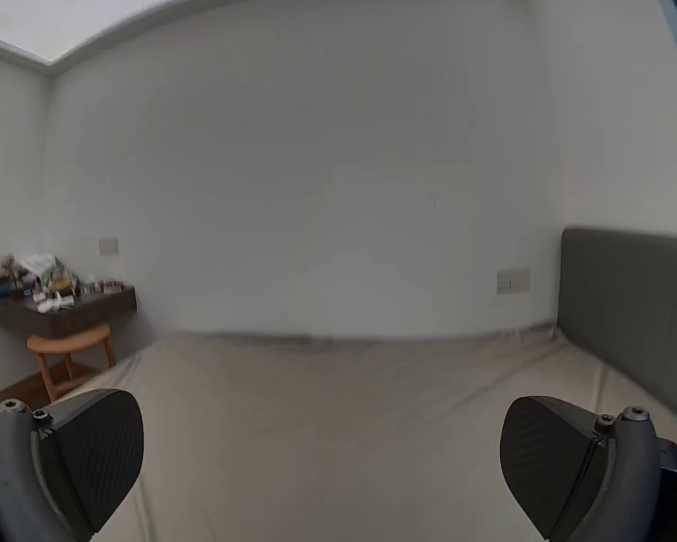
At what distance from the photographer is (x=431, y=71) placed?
1240 millimetres

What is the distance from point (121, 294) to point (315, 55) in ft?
5.358

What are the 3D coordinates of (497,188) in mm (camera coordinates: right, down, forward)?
(727, -360, 1299)

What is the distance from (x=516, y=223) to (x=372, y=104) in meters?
0.860

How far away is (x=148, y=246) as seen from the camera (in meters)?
1.546

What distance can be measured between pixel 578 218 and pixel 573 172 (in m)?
0.214

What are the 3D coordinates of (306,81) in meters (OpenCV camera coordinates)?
(-0.146, -0.891, 1.310)

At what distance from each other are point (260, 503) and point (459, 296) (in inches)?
46.21

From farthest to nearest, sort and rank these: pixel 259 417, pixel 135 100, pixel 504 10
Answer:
pixel 135 100, pixel 504 10, pixel 259 417

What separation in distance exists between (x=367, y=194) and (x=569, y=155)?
0.995m

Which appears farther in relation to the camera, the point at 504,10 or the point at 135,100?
the point at 135,100

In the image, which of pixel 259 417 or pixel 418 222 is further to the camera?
pixel 418 222

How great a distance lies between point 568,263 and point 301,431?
1.296 meters

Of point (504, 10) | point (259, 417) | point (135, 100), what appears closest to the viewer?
point (259, 417)

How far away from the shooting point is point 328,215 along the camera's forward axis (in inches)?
55.33

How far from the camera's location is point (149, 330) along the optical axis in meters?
1.637

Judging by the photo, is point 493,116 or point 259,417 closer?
point 259,417

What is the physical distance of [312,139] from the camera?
1355 millimetres

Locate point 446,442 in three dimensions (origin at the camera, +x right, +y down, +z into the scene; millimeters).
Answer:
(282, 453, 730)

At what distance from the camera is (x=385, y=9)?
1.203m

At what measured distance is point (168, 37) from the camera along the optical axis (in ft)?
4.387

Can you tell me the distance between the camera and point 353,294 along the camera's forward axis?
145.4cm

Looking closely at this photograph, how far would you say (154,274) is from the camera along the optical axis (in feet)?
5.144
